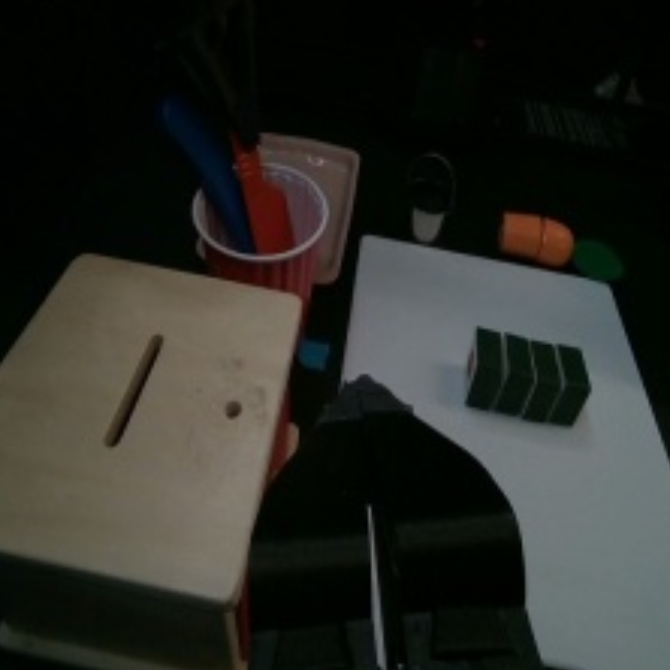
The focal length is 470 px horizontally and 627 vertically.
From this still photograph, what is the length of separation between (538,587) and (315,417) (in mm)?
317

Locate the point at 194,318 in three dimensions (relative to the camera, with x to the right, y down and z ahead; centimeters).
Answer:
(-8.5, -0.8, 28.5)

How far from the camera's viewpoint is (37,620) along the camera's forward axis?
0.253m

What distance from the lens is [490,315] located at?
46.6 centimetres

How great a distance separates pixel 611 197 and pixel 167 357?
60.9 centimetres

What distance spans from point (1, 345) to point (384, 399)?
1.356 ft

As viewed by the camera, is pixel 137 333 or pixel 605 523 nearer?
pixel 137 333

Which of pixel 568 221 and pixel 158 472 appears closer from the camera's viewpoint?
pixel 158 472

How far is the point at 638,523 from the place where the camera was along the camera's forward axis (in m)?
0.343

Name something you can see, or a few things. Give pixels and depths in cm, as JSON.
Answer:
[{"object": "red knife", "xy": [252, 182], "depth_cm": 35.0}, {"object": "wooden box", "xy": [143, 393], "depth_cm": 25.1}]

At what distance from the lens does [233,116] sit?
324mm

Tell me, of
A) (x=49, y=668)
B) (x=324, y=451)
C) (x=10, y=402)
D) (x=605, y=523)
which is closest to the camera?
(x=324, y=451)

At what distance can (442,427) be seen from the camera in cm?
38.4

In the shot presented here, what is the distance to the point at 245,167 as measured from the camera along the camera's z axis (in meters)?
0.346

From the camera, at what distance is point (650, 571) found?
12.69 inches

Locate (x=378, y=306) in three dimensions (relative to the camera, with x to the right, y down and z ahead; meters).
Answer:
(0.044, -0.022, 0.464)

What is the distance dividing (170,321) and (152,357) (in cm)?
1.9

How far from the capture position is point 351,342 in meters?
0.432
